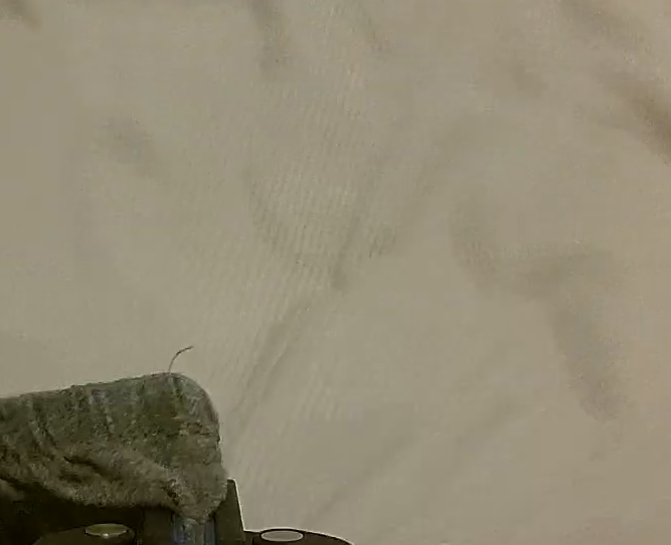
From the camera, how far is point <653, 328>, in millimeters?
236 mm

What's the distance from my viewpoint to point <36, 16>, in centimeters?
36.4 cm

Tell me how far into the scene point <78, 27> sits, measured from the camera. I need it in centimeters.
35.4 cm

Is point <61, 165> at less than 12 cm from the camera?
no

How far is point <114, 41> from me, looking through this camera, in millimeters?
343 mm

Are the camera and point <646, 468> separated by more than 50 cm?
no

